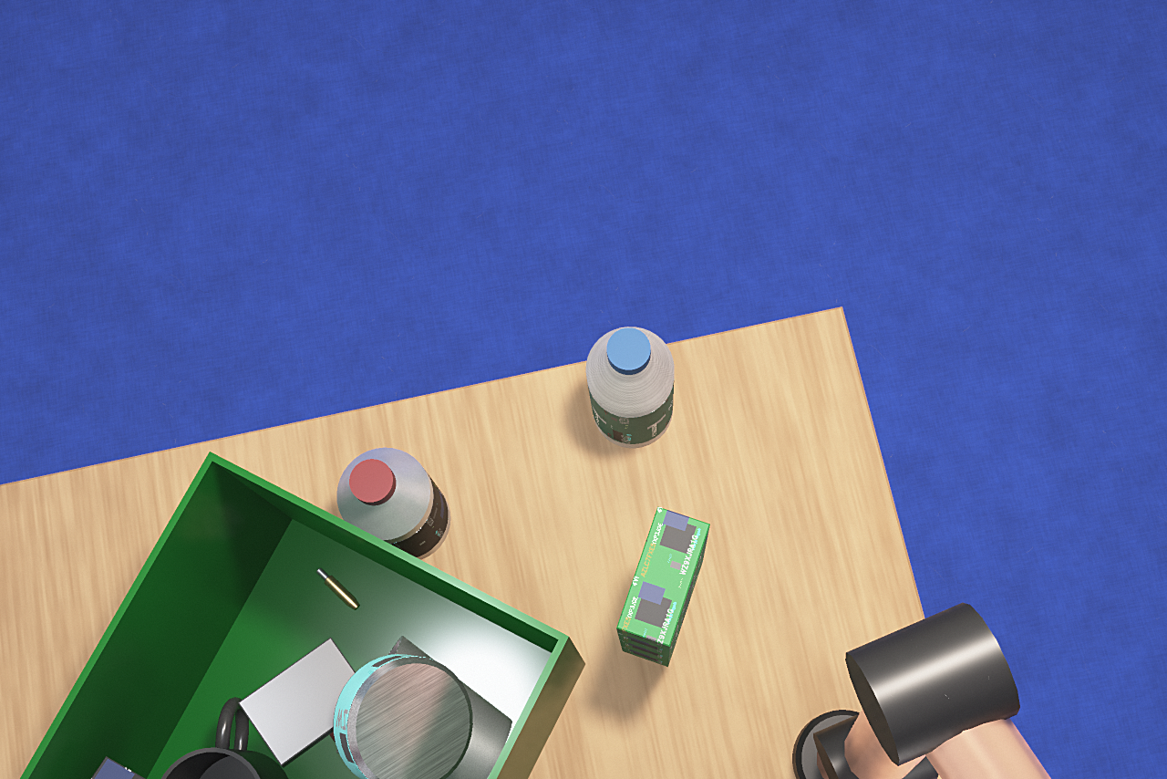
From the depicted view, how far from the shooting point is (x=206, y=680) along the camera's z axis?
44.73 inches

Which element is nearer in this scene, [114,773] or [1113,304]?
[114,773]

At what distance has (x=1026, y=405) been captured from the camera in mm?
1991

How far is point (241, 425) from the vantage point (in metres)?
2.037

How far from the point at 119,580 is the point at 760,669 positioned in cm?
50.0

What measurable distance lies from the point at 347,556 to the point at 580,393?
0.222 meters

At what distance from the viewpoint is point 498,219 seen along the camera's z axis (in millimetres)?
2096

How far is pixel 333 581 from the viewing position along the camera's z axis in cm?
114.2

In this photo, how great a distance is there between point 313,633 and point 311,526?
0.274ft

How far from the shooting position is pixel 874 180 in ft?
6.835

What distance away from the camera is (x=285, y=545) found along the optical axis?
1.160 m

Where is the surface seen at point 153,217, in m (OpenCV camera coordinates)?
(-0.612, -0.245, 2.122)

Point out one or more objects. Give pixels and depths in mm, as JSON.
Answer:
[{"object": "bottle", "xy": [631, 386], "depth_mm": 1036}, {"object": "plug", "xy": [338, 589], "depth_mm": 1140}]

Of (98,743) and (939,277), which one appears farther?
(939,277)

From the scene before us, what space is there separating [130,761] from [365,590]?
8.18 inches

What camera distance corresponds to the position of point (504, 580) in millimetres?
1148

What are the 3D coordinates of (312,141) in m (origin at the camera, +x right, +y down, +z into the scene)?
(-0.389, -0.355, 2.140)

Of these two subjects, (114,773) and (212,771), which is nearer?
(114,773)
